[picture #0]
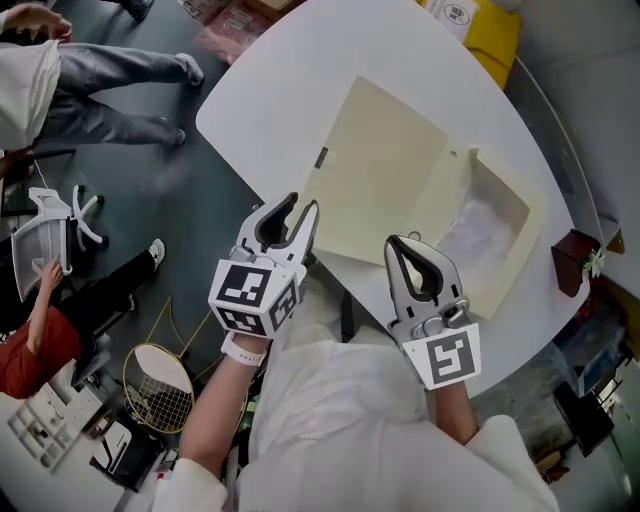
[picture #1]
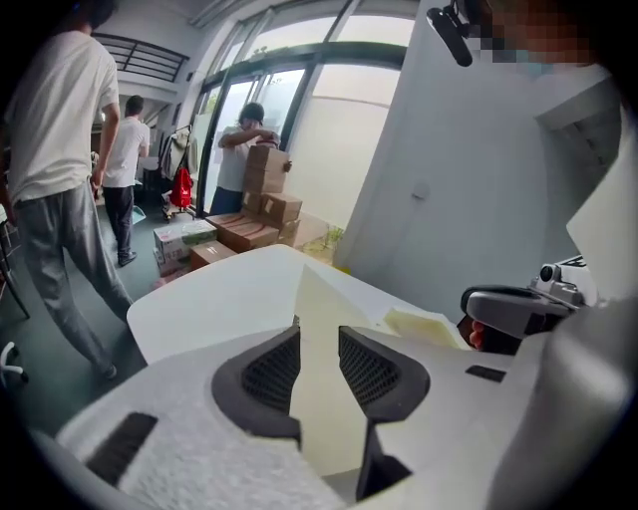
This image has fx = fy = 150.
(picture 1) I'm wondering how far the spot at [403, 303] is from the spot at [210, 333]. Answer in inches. 23.8
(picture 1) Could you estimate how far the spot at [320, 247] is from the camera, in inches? 62.4
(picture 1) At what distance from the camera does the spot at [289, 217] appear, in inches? 46.8
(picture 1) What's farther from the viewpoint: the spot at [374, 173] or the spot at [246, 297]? spot at [374, 173]
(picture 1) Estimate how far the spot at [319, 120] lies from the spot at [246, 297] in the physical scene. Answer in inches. 66.5
